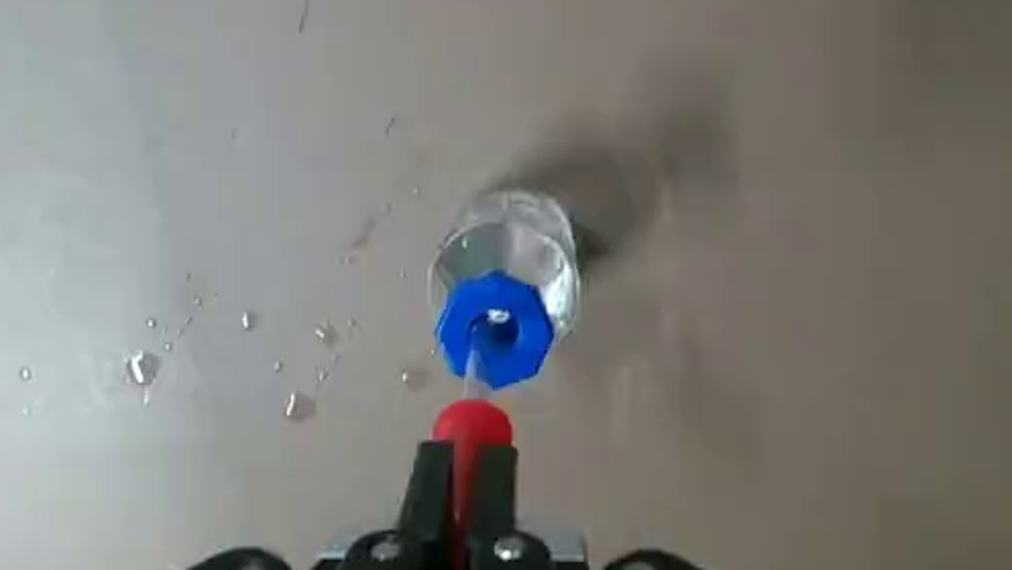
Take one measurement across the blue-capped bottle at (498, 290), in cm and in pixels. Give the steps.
True size ≈ 5.3 cm
Edges: (430, 290), (579, 290)
Apparent size = 579 − 430 = 149 px
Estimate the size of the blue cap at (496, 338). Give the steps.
True size ≈ 3.5 cm
Edges: (472, 279), (515, 382)
Apparent size = √((515 − 472)² + (382 − 279)²) = 112 px
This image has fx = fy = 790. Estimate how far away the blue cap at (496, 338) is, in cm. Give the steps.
Depth = focal length × true size ÷ apparent size = 790 × 3.5 ÷ 112 = 24.7 cm
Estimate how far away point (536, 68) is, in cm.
32.7
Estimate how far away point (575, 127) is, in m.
0.33
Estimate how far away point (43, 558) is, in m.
0.38
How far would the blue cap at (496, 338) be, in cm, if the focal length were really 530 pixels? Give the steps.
Depth = focal length × true size ÷ apparent size = 530 × 3.5 ÷ 112 = 16.6 cm
